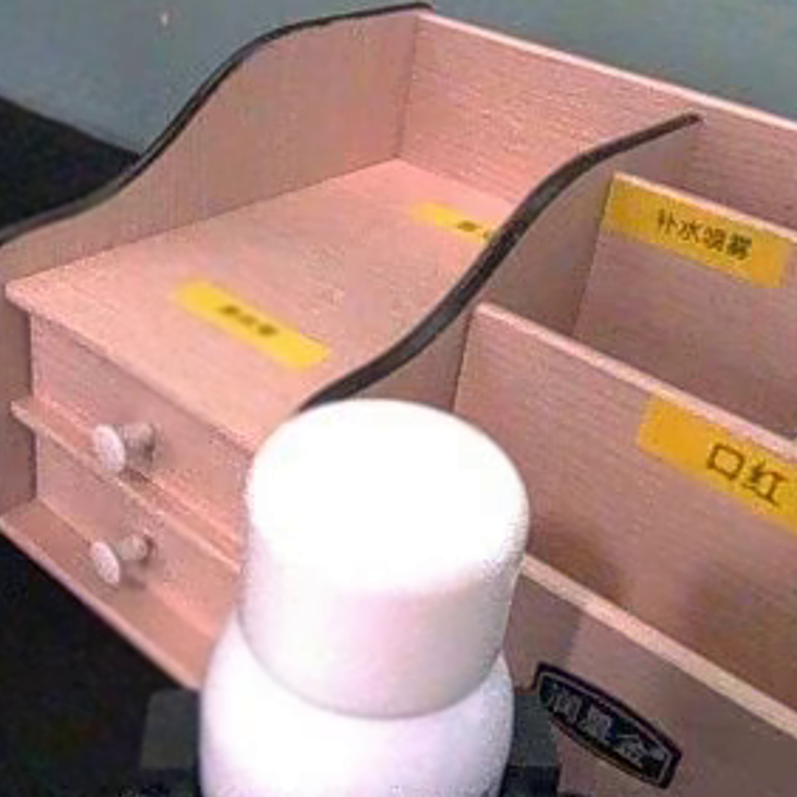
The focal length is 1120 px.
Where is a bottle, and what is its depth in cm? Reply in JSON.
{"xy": [360, 691], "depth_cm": 12.3}
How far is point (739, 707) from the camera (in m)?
0.186
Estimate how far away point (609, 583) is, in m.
0.268
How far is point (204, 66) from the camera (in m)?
0.570
